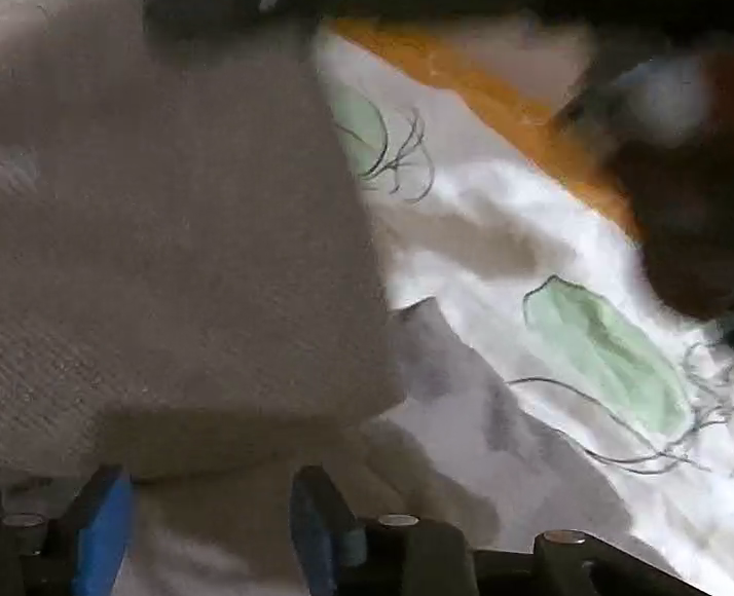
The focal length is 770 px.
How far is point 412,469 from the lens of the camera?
0.281m

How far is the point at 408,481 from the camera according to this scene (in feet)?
0.900

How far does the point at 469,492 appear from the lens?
0.285 meters

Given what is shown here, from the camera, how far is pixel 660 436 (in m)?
0.362

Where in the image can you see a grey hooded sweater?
[59,261]

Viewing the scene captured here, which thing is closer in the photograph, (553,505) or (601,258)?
(553,505)

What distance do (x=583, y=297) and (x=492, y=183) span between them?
122mm

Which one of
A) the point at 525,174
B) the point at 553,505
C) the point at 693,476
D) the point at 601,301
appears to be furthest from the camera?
the point at 525,174

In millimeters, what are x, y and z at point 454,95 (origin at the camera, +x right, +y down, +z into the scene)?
(79, -172, 639)

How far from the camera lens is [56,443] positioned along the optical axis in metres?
0.186

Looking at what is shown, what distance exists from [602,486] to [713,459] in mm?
100

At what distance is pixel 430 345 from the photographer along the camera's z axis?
338 mm

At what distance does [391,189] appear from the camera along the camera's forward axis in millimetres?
506

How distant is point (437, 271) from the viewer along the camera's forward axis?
16.08 inches

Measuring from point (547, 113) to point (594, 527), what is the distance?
0.515 m

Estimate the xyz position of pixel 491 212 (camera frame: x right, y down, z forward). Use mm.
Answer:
(88, -59, 526)

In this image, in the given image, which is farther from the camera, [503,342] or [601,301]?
[601,301]

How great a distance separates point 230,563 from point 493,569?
0.134 metres
